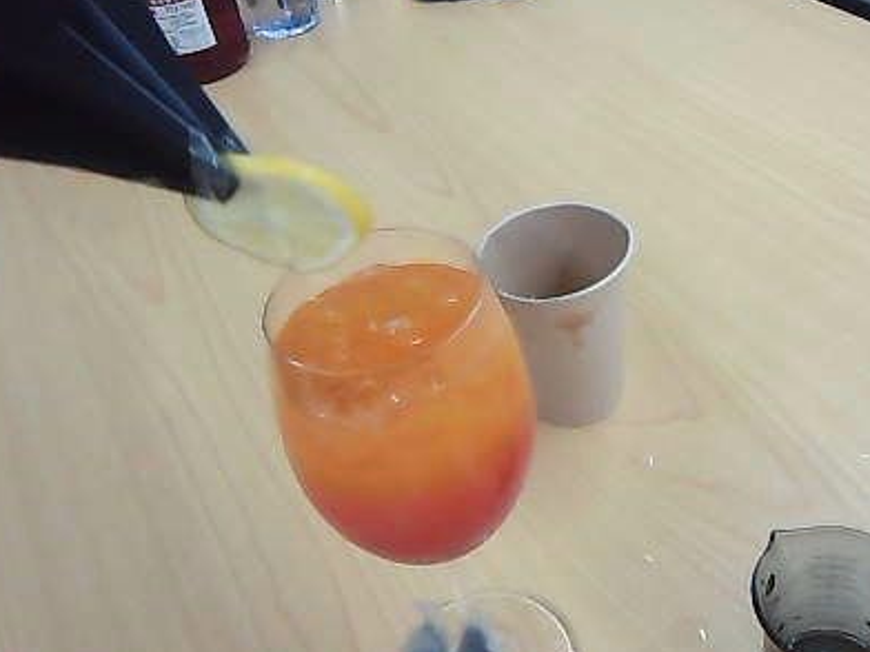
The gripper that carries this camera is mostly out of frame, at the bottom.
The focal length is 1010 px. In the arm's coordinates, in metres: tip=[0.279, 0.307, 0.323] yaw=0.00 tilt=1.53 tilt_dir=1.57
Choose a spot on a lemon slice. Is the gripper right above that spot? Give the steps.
Lemon slice: at (294, 214)
Where the gripper would land: below the picture
Gap right in the picture ≈ -0.071 m
Gap up in the picture ≈ 0.182 m
Picture right, in the arm's axes = (cos(yaw), sin(yaw)) = (cos(0.00), sin(0.00)) = (1.000, 0.000)
Picture up, in the arm's axes = (-sin(yaw), cos(yaw)) = (0.000, 1.000)
Move = gap right × picture right + gap up × picture up = -0.071 × (1.000, 0.000) + 0.182 × (0.000, 1.000) = (-0.071, 0.182) m
New position = tip + move = (0.279, 0.307) + (-0.071, 0.182) = (0.208, 0.489) m
Length of the move = √((-0.071)² + 0.182²) = 0.195 m
Lined up (within 0.02 m)? 0.195 ≥ 0.02, so no
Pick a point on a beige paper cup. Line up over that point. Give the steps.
Beige paper cup: at (553, 258)
Where the gripper would land: below the picture
Gap right in the picture ≈ -0.013 m
Gap up in the picture ≈ 0.366 m
Picture right, in the arm's axes = (cos(yaw), sin(yaw)) = (cos(0.00), sin(0.00)) = (1.000, 0.000)
Picture up, in the arm's axes = (-sin(yaw), cos(yaw)) = (0.000, 1.000)
Move = gap right × picture right + gap up × picture up = -0.013 × (1.000, 0.000) + 0.366 × (0.000, 1.000) = (-0.013, 0.366) m
New position = tip + move = (0.279, 0.307) + (-0.013, 0.366) = (0.266, 0.673) m
Length of the move = √((-0.013)² + 0.366²) = 0.366 m
Lined up to begin with (within 0.02 m)? 0.366 ≥ 0.02, so no
